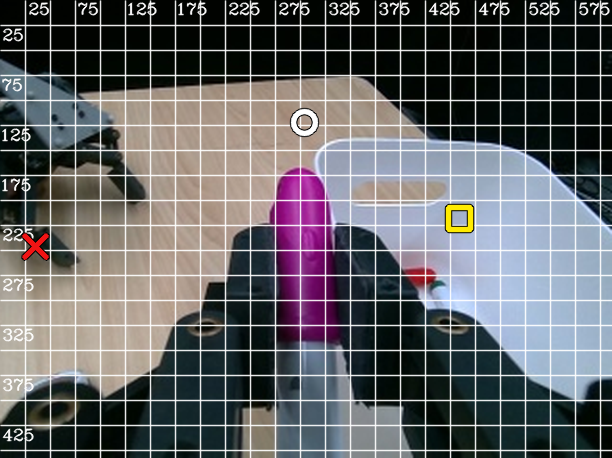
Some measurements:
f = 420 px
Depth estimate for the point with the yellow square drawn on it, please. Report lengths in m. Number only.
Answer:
0.366
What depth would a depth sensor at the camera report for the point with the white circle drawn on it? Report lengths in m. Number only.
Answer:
0.573
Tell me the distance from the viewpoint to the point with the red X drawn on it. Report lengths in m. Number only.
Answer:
0.313
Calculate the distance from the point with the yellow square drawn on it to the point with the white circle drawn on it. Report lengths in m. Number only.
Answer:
0.281
